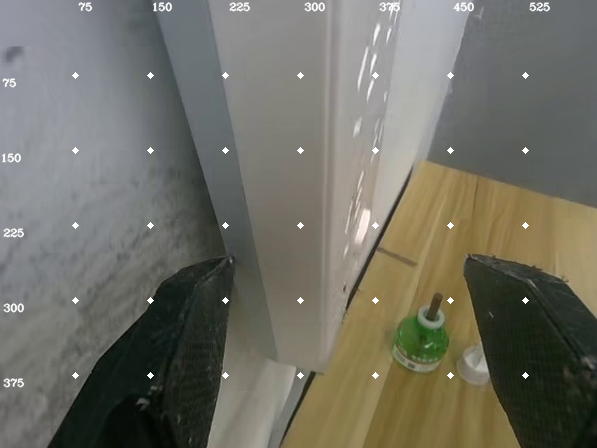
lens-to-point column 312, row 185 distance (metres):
0.080
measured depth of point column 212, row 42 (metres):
0.066
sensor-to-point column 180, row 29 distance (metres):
0.067
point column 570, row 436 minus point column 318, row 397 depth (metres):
-0.273
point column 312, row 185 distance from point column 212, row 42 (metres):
0.030
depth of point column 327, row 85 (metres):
0.068
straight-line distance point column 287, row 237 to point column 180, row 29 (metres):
0.046
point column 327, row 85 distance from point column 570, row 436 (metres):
0.064
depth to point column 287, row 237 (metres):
0.096
